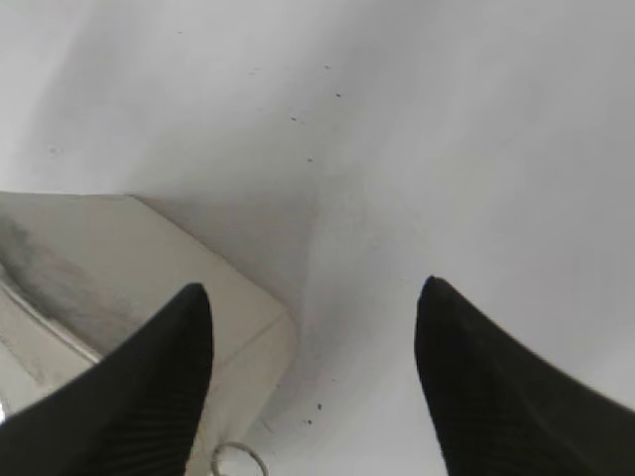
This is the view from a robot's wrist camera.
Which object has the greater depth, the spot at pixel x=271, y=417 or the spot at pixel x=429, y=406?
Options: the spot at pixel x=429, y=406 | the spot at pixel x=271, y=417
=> the spot at pixel x=271, y=417
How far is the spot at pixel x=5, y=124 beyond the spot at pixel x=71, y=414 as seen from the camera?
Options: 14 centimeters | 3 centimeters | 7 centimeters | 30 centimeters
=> 30 centimeters
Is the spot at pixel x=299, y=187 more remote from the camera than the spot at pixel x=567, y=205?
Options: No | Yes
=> Yes
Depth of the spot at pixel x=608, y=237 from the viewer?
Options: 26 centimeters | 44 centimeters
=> 26 centimeters
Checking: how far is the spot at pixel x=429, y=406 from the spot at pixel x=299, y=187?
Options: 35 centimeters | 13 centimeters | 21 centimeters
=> 21 centimeters
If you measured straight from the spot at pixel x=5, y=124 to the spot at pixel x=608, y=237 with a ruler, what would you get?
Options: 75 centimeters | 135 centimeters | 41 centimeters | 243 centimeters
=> 41 centimeters
